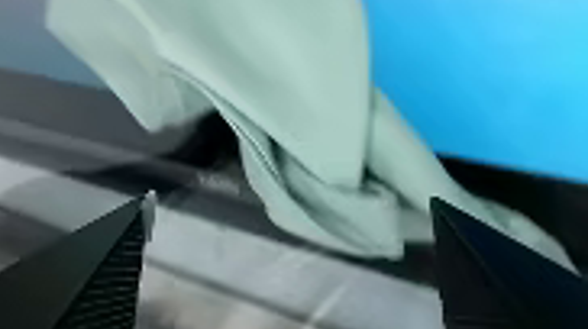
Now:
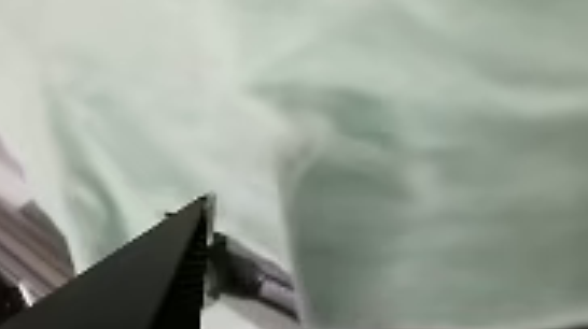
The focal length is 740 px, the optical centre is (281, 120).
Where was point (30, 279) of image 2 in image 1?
out of view
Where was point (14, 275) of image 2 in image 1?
out of view
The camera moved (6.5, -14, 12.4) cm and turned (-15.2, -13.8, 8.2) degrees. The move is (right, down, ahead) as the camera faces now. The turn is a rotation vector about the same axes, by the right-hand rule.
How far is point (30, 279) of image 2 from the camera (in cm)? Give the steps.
Same point in image 1: out of view, so can't triangulate
Estimated depth ≈ 52.8 cm
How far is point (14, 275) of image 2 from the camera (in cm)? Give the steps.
Same point in image 1: out of view, so can't triangulate
Estimated depth ≈ 53.5 cm
